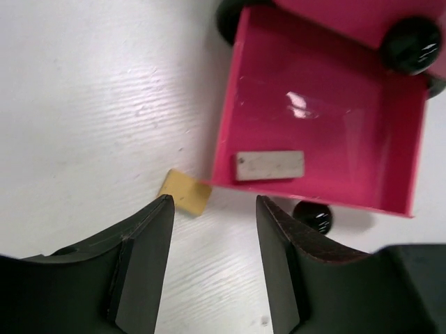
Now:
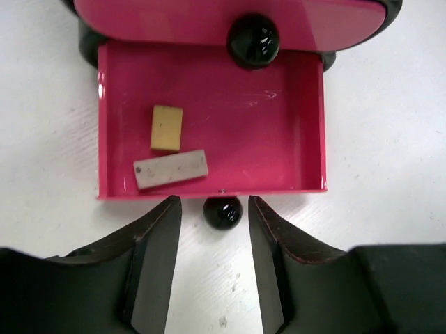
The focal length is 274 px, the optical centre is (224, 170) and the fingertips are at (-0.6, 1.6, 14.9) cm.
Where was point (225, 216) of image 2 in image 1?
[315, 224]
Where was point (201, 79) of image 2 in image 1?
[307, 75]
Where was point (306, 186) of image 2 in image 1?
[387, 207]
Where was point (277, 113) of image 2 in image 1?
[367, 127]
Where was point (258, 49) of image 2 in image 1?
[414, 54]
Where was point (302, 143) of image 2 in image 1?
[387, 163]
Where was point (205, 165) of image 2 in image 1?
[302, 167]
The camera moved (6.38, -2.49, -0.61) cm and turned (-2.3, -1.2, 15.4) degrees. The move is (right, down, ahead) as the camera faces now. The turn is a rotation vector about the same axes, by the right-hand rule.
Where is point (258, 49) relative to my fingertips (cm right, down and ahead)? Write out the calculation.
Same point in image 1: (414, 54)
Lens distortion: small
Corrected for the turn = (414, 54) rotated by (2.3, 1.2, -15.4) degrees = (386, -10)
Shift in x = 386 - 258 = 128 px
Pixels from centre = 386 - 224 = 162 px
Depth = (focal length * move right - pixels from centre * move ahead) / shift = (274 * 6.38 - 162 * (-0.61)) / 128 = (1748.12 - (-98.82)) / 128 = 1846.94 / 128 = 14.4 cm
Right of the camera = (x - centre x) * depth / focal length = (258 - 224) * 14.4 / 274 = 1.8 cm
Down from the camera = (y - centre y) * depth / focal length = (49 - 170) * 14.4 / 274 = -6.4 cm
From the fingertips = (right, down, depth) - fingertips = (1.8, -6.4, 14.4) - (-0.6, 1.6, 14.9) = (2.4, -8.0, -0.5) cm
If I closed now, would that point be between the fingertips? no
